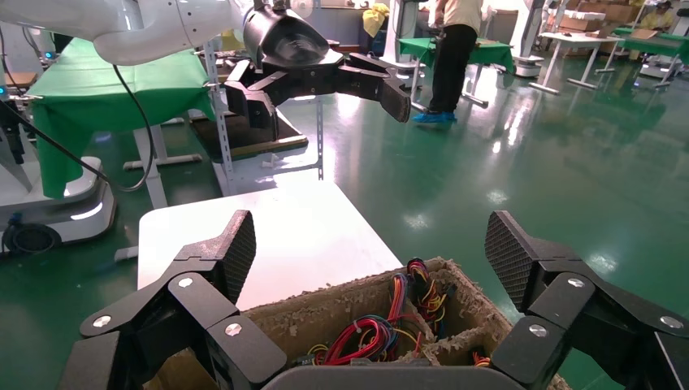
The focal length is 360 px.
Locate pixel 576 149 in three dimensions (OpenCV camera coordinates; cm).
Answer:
(181.3, -39.5, 277.8)

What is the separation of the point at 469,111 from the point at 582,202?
156.2 centimetres

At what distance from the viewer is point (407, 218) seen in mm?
1998

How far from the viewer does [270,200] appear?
1.070m

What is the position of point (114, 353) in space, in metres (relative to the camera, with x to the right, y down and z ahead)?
(-0.050, 0.033, 0.075)

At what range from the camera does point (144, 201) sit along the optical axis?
83.85 inches

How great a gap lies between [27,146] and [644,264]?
2966 millimetres

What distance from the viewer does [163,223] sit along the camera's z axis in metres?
0.968

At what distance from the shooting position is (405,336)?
41.8 centimetres

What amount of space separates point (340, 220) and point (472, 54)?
2720 mm

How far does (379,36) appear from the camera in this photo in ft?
14.133

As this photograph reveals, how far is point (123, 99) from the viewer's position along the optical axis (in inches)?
50.03

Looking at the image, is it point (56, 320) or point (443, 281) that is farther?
point (56, 320)

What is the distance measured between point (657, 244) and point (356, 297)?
2.154 metres

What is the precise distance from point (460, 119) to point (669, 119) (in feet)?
6.574

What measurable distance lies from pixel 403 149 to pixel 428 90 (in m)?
1.438

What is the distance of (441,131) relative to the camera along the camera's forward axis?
3024 millimetres

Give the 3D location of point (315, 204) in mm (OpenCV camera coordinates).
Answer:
(-93, 16, 1052)

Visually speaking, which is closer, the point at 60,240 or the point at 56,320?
the point at 56,320

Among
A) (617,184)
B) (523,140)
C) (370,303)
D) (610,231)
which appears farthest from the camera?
(523,140)

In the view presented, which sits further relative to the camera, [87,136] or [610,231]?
[610,231]

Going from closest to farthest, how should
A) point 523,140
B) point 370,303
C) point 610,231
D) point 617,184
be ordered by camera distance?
point 370,303 < point 610,231 < point 617,184 < point 523,140

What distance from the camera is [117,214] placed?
202.3 centimetres
